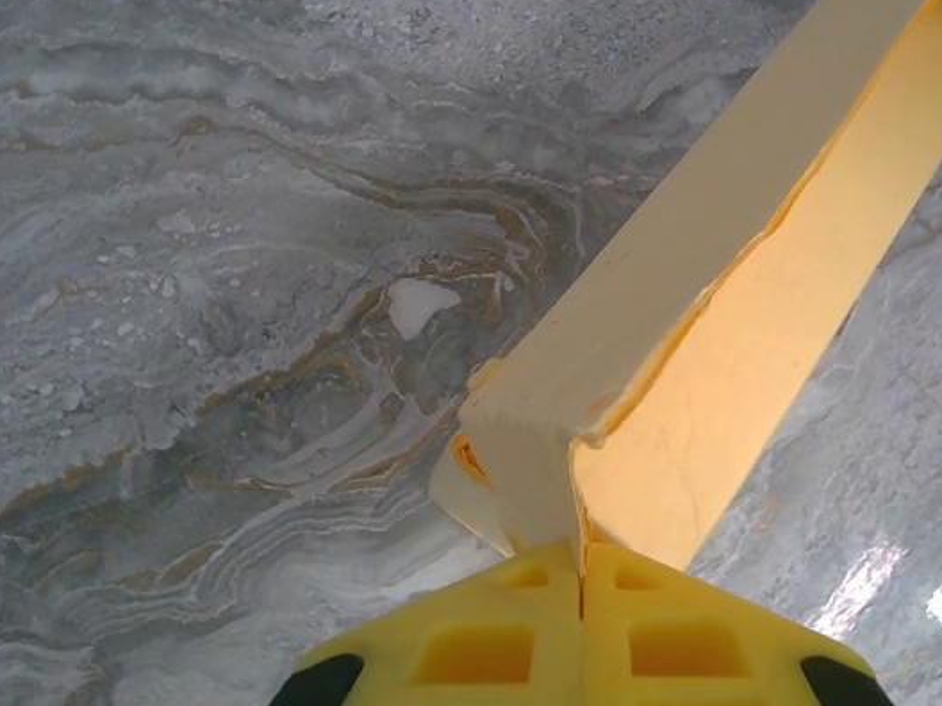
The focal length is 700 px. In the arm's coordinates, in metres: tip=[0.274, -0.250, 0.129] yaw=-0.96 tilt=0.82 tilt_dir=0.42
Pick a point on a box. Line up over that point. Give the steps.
Box: pixel (776, 287)
Where the gripper would land: (503, 584)
Offset right in the image ~ 0.039 m
Offset up in the image ~ 0.050 m
Image right, in the arm's axes = (cos(yaw), sin(yaw)) = (cos(-0.96), sin(-0.96)) = (0.574, -0.819)
Image up, in the arm's axes = (-sin(yaw), cos(yaw)) = (0.819, 0.574)
Move = offset right * image right + offset up * image up = 0.039 * (0.574, -0.819) + 0.050 * (0.819, 0.574) = (0.063, -0.003) m
New position = tip + move = (0.274, -0.250) + (0.063, -0.003) = (0.337, -0.253) m
Distance to move = sqrt(0.063**2 + (-0.003)**2) = 0.063 m
Lined up already (within 0.02 m)? 0.063 >= 0.02, so no
